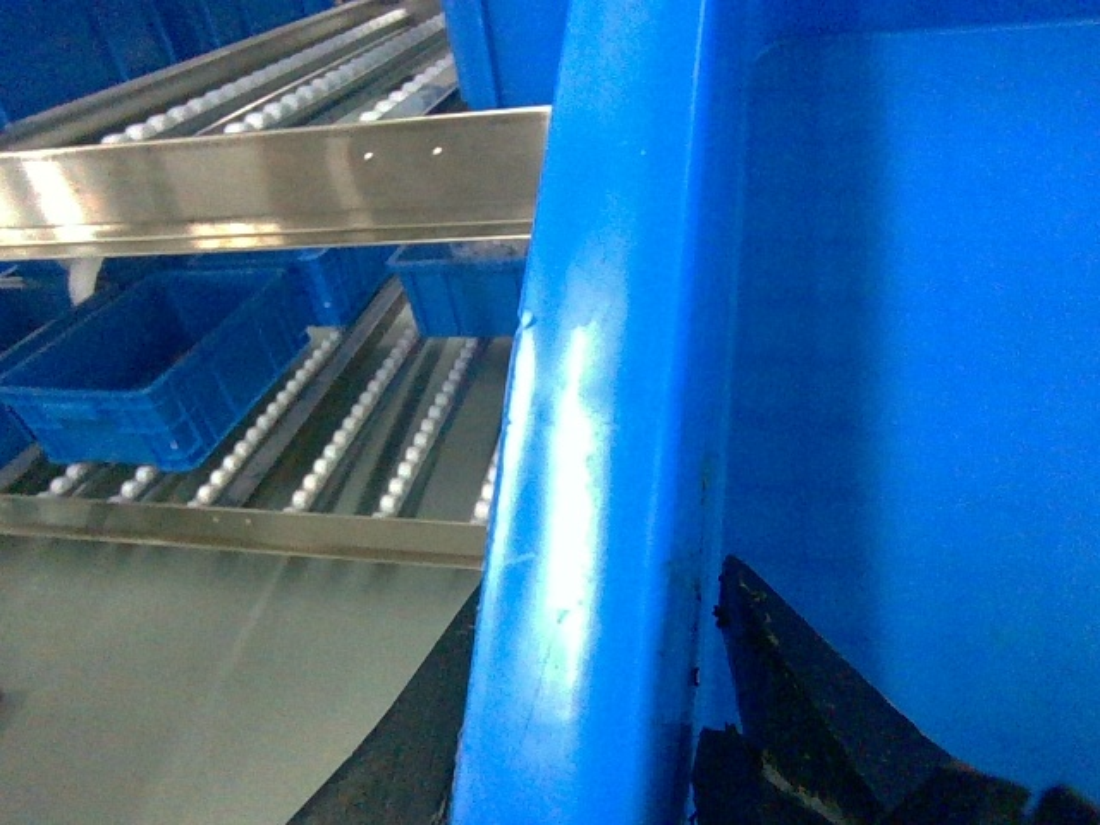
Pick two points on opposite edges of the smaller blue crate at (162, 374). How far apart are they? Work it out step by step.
Actual span ≈ 50.7 cm
Endpoints: (50, 456), (294, 281)
Span in the image = sqrt((294 - 50)^2 + (456 - 281)^2) = 300 px
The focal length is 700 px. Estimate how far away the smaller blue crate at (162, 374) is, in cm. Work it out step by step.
Depth = focal length * actual span / span in the image = 700 * 50.7 / 300 = 118.3 cm
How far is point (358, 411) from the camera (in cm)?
119.1
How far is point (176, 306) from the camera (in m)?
1.40
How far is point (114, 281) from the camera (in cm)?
135.8
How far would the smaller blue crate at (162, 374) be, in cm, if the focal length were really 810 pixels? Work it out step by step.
Depth = focal length * actual span / span in the image = 810 * 50.7 / 300 = 136.9 cm
